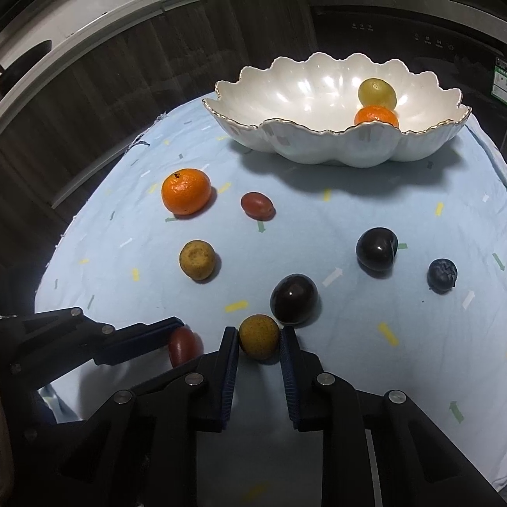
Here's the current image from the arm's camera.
Work out how far the blueberry seen at (442, 270) is from the camera's viewpoint. Answer in a sentence.
Answer:
Its depth is about 113 mm.
width check, the round brown-yellow fruit seen at (260, 333) vs 30 mm: is it wider
Reply YES or NO.
Answer:
NO.
Please tell me the depth of the round brown-yellow fruit seen at (260, 333) as seen from the camera. Answer in a sentence.
Answer:
I'd estimate 111 mm.
